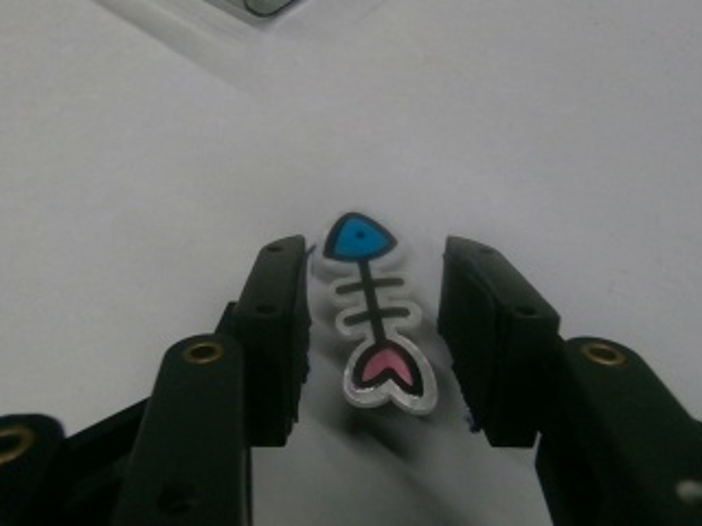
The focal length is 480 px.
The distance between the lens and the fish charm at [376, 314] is 103 mm.
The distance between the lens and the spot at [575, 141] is 143 mm.
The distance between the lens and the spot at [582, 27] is 170 mm.
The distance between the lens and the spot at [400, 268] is 116 mm.
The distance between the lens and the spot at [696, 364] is 109 mm.
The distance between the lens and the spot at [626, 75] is 158 mm.
